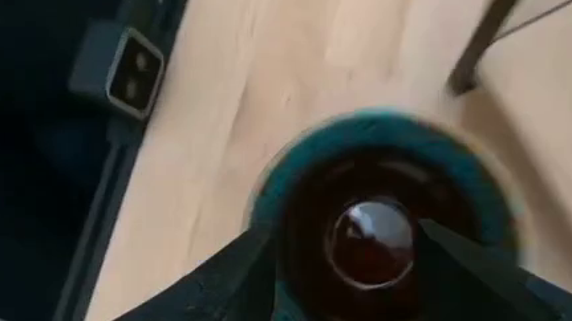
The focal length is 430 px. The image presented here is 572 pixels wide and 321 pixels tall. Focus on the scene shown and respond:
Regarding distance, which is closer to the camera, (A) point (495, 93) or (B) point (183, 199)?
(A) point (495, 93)

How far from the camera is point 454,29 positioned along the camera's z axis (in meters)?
0.27

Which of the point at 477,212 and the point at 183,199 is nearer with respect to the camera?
the point at 477,212

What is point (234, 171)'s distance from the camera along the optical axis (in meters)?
0.27

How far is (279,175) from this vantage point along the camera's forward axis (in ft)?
0.53

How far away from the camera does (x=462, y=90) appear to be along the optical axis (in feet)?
0.85

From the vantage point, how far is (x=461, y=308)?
0.08 m

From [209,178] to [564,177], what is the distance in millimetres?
200

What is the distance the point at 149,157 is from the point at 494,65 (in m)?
0.21

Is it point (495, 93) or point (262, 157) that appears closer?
point (495, 93)

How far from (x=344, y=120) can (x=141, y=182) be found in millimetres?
171

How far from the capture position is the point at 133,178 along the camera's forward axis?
28.3 cm

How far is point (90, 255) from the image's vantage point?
10.95 inches

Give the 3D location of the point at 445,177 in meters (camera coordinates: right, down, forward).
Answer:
(0.065, 0.007, 0.171)

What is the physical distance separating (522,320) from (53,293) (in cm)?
28.7

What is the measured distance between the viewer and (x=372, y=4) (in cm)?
28.2

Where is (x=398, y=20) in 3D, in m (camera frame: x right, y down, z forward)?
(0.074, -0.092, 0.277)

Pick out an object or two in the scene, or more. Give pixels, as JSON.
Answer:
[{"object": "dark brown mug", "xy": [372, 246]}]
